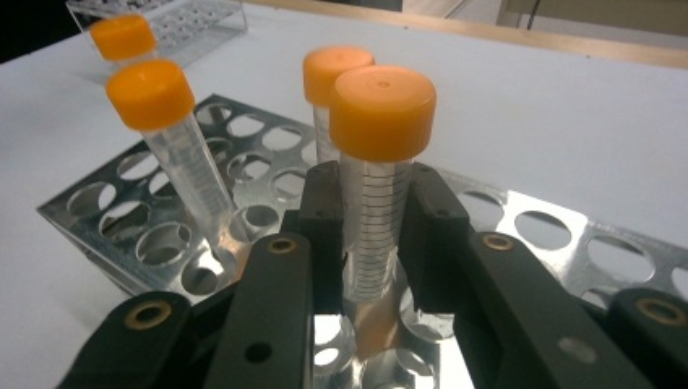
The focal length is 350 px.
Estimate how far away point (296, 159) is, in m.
0.16
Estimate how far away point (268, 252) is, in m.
0.07
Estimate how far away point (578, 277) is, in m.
0.11
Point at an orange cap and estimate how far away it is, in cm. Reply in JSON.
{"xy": [328, 60], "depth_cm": 9.8}
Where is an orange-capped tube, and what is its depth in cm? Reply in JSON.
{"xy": [150, 91], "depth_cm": 9.3}
